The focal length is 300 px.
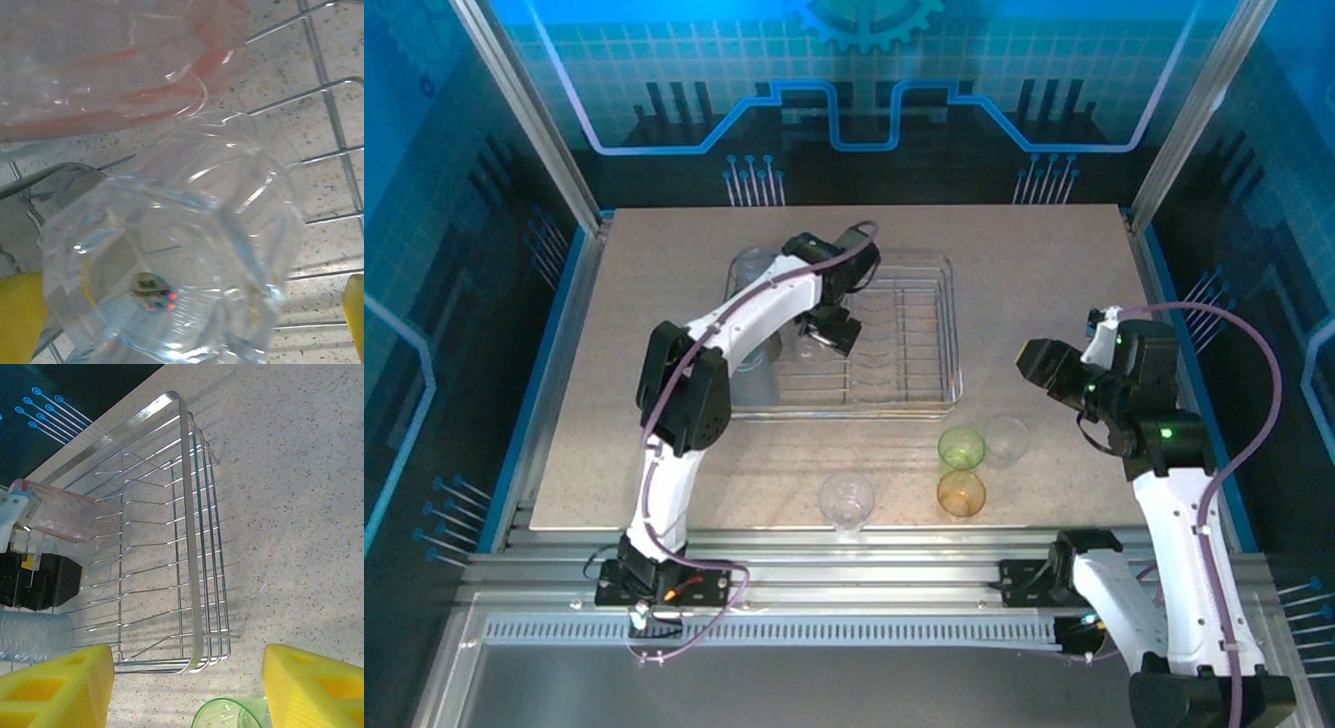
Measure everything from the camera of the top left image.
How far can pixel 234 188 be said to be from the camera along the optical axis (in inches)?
6.94

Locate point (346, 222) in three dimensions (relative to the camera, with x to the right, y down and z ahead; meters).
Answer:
(0.093, 0.023, 0.165)

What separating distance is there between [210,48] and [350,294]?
5.35 inches

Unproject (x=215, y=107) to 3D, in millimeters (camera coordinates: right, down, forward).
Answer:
(19, -43, 171)

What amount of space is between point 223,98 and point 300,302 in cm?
13.7

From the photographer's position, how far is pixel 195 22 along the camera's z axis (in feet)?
0.530

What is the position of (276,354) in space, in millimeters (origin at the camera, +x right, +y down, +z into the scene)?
(66, 120, 204)

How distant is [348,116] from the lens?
15.0cm

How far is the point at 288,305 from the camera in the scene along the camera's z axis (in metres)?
0.191

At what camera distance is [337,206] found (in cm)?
16.4

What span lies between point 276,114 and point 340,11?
0.056 m

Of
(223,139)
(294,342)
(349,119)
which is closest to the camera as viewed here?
(349,119)

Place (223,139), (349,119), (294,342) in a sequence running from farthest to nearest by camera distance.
(294,342)
(223,139)
(349,119)

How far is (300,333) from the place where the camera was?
7.62 inches

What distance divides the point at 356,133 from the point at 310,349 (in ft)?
0.472

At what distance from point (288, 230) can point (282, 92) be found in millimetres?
80

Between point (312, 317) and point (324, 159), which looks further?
point (312, 317)

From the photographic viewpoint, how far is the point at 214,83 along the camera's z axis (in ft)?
0.549

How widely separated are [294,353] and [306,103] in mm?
165

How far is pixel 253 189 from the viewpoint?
175 millimetres

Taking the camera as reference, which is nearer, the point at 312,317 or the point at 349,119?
the point at 349,119

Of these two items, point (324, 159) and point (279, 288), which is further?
point (279, 288)

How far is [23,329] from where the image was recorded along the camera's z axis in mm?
83
